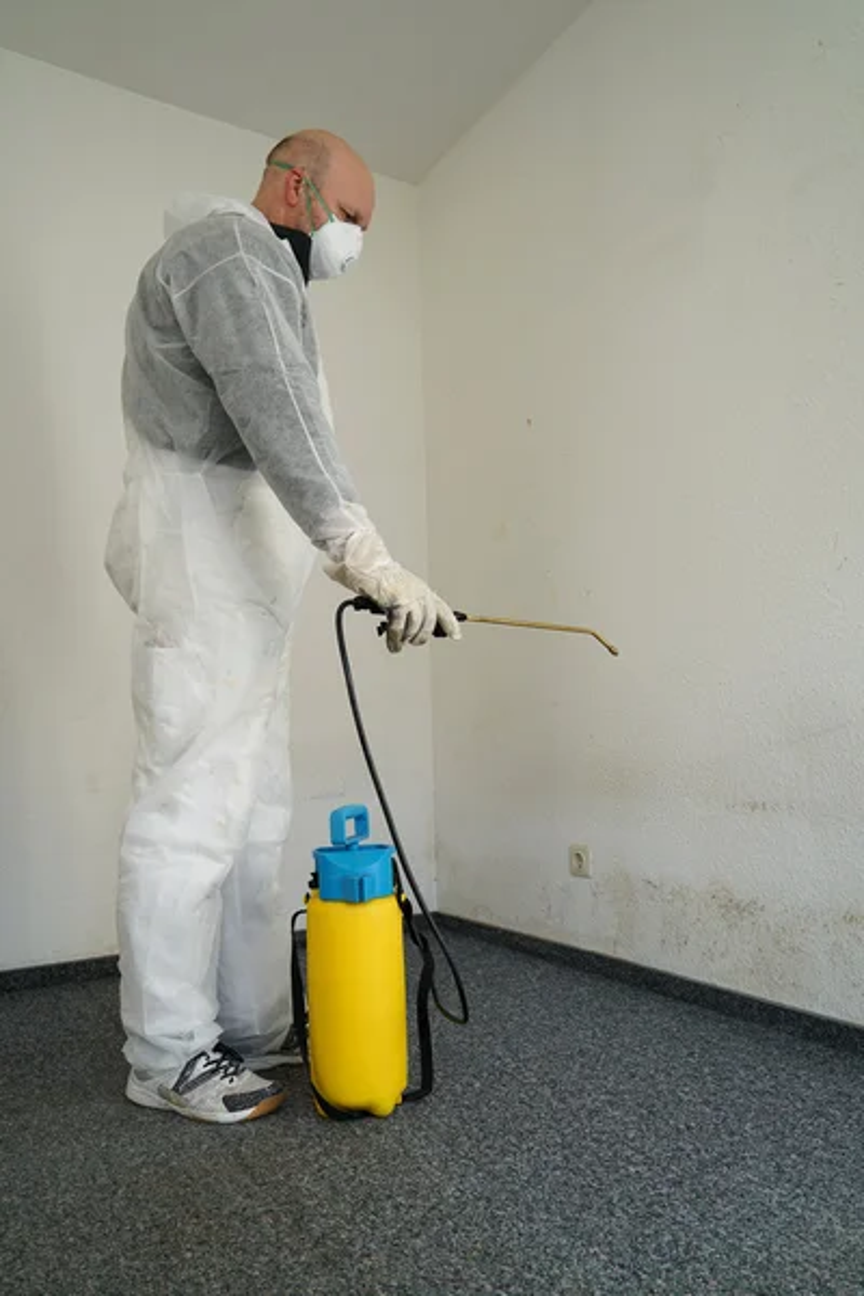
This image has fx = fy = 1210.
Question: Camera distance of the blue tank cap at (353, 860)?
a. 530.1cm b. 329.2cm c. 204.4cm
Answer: c.

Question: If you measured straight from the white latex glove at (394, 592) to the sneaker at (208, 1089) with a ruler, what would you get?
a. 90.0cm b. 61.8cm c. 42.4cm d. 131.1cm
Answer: a.

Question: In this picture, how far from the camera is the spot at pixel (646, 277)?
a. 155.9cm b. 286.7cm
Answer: b.

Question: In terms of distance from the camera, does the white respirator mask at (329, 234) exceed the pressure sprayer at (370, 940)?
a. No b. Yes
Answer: b.

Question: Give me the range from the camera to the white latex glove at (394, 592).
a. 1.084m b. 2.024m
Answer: b.

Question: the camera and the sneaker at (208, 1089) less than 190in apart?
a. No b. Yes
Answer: b.

